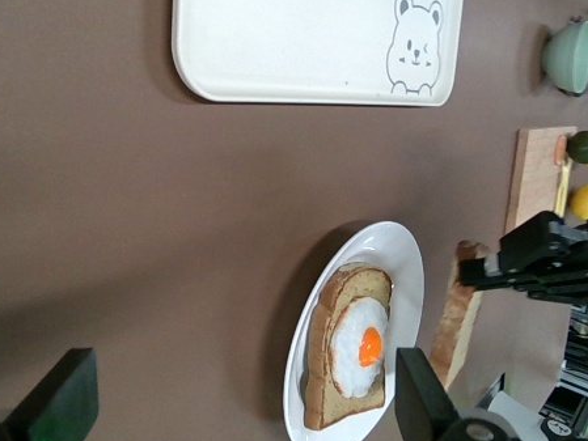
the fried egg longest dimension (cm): 8.7
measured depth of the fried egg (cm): 44.7
